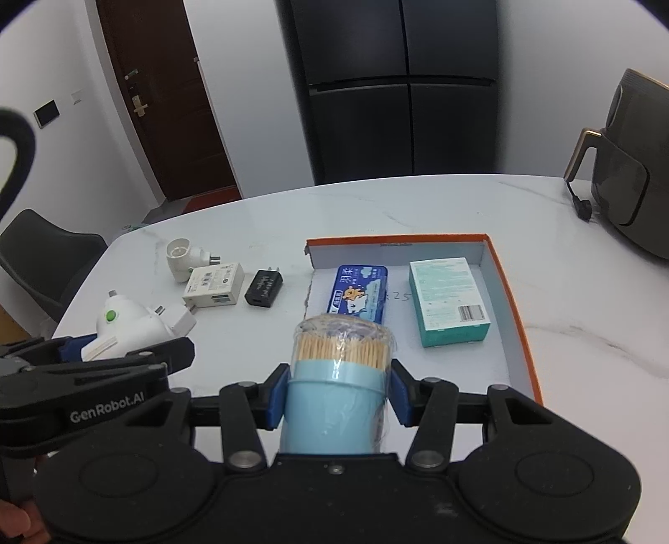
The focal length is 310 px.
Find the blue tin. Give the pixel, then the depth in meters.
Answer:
[360,293], 0.332 meters

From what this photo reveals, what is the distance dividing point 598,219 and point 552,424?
1.934ft

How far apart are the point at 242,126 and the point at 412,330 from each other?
117.1 cm

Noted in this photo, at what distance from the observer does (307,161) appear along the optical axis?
1.251 metres

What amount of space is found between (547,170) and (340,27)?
3.082 feet

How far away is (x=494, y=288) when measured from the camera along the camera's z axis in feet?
1.063

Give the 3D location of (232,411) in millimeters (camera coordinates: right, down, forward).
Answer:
(-28, 31, 77)

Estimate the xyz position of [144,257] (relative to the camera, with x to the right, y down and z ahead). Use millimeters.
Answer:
(-378, -75, 527)

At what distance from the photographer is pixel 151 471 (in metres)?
0.046

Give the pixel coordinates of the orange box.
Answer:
(507,293)

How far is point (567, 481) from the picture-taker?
40mm

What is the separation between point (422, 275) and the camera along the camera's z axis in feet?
1.107

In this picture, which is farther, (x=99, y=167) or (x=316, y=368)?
(x=99, y=167)

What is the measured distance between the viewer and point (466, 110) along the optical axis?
3.507 ft

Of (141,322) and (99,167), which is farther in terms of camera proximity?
(99,167)

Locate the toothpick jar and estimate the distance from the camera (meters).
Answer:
(341, 368), 0.113 meters

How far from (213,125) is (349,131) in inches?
48.74

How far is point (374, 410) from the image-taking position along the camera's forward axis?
11.2 centimetres

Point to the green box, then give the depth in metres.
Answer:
(450, 301), 0.308 metres

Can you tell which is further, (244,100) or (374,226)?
(244,100)

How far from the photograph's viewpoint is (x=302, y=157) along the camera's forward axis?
4.053 feet
